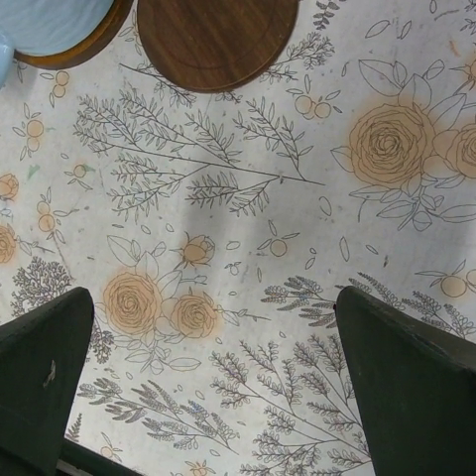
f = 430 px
**Would shifting the gripper slightly leftward, as seen by the camera, bring it nearer to the light-blue cup?**
Yes

**Does the light-blue cup fall inside the right half of the frame?**
No

